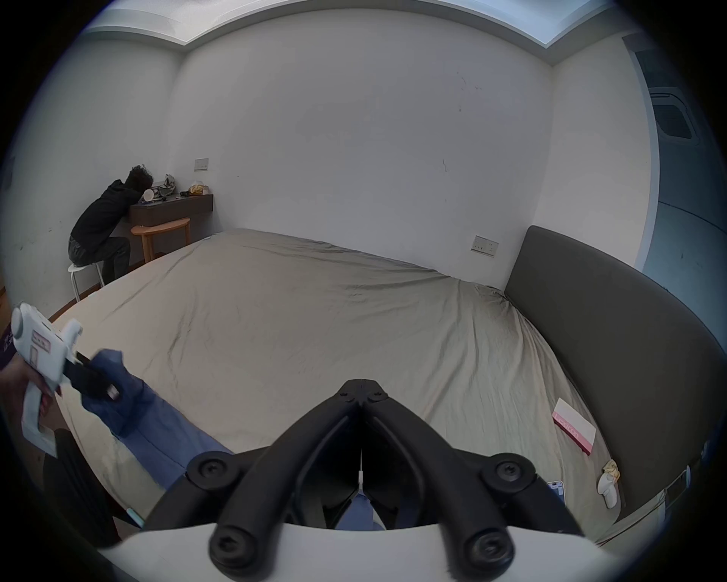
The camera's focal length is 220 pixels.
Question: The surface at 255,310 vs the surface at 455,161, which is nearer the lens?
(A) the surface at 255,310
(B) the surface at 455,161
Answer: (A) the surface at 255,310

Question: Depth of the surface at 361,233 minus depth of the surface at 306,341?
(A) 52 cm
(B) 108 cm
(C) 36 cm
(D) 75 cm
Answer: (D) 75 cm

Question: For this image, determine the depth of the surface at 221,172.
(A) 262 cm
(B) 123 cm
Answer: (B) 123 cm

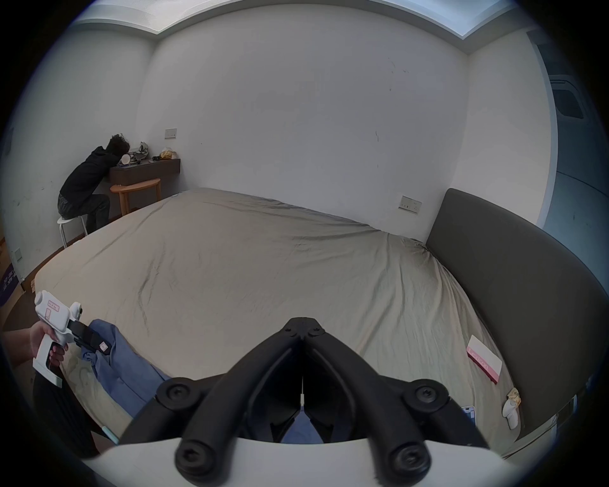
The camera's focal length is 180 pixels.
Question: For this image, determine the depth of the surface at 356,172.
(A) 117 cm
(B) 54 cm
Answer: (A) 117 cm

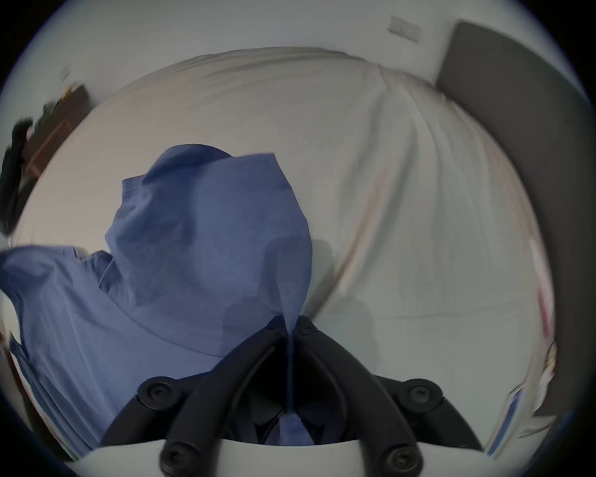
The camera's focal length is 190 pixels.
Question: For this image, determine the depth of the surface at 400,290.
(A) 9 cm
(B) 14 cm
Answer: (B) 14 cm

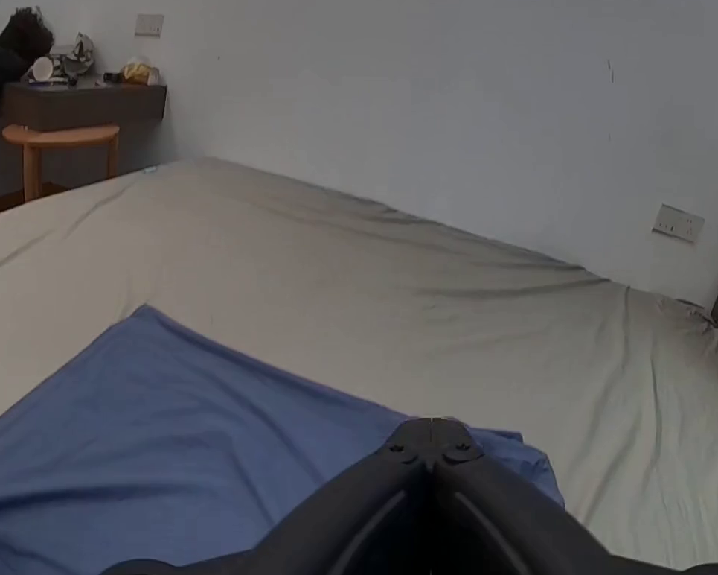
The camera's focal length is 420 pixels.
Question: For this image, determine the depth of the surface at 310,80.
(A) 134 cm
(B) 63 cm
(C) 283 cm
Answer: (A) 134 cm

